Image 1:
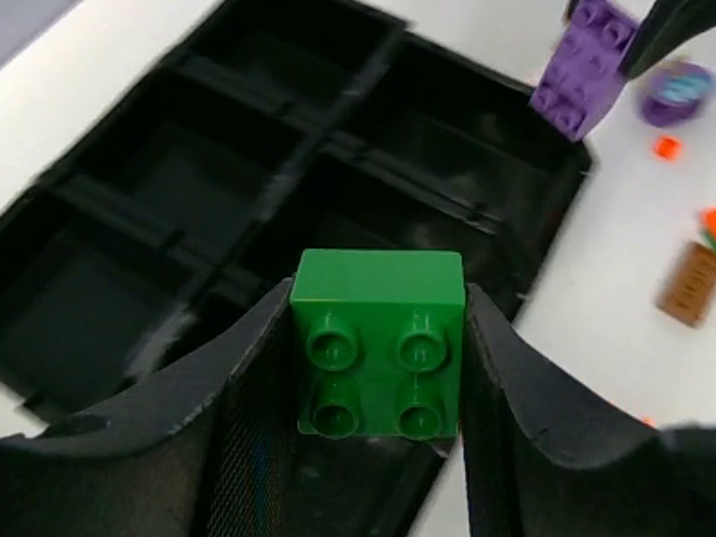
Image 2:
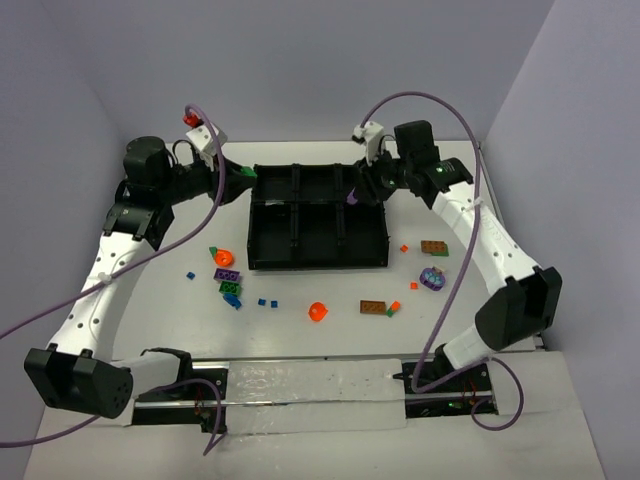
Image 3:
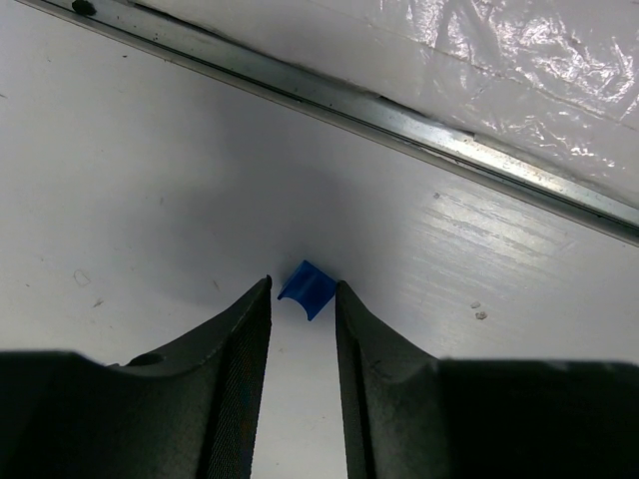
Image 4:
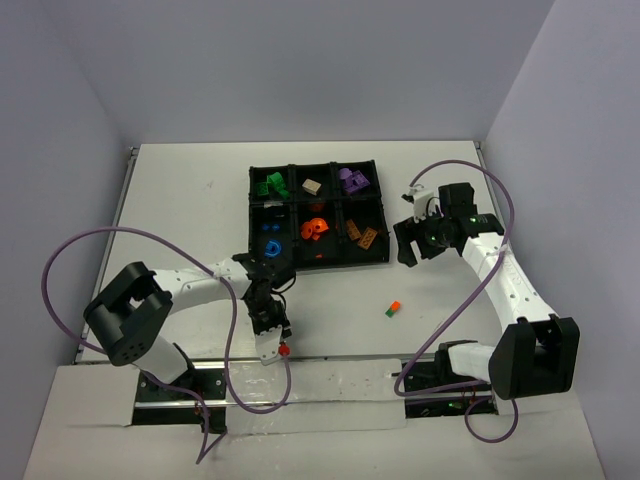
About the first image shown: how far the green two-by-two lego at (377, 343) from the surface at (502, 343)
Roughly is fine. That's roughly 1 in.
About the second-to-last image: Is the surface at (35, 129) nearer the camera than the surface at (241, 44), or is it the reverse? The surface at (241, 44) is closer to the camera.
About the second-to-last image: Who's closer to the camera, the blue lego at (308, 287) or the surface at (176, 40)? The surface at (176, 40), by the look of it.
